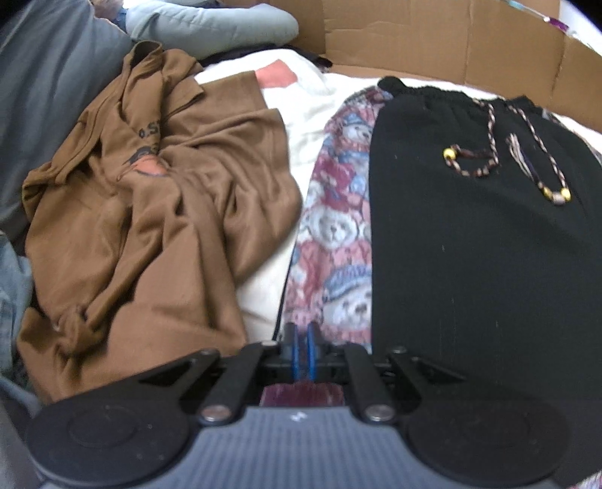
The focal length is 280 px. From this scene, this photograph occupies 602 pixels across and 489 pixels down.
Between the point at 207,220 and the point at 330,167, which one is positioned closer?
the point at 207,220

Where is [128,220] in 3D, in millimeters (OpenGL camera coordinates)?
(-135, 35, -189)

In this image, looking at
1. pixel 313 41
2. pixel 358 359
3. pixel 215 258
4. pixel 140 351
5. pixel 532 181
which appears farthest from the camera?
pixel 313 41

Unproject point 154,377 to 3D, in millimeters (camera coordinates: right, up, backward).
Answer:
(-45, -35, -73)

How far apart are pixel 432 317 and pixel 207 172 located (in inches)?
7.90

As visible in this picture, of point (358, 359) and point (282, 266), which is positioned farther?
point (282, 266)

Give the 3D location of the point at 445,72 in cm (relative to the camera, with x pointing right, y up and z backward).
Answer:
(28.5, 37.8, -39.5)

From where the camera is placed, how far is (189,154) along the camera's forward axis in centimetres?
22.6

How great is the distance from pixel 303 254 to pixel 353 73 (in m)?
0.45

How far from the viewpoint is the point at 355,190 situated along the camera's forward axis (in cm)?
21.0

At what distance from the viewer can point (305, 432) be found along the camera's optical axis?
53 millimetres

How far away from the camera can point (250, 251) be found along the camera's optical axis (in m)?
0.17

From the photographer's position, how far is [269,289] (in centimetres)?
17.3

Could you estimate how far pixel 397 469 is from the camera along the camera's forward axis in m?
0.04

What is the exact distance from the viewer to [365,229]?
18.8 centimetres

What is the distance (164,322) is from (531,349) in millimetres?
213

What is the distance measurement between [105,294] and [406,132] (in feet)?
0.93

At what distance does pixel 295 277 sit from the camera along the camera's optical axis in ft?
0.55

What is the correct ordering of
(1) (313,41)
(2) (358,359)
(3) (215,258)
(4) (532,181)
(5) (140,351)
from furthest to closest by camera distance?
(1) (313,41) → (4) (532,181) → (3) (215,258) → (5) (140,351) → (2) (358,359)

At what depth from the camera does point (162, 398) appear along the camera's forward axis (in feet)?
0.20

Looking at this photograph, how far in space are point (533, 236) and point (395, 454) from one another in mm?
220

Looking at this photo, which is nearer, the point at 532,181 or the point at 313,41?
the point at 532,181

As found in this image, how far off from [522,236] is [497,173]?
3.00 inches
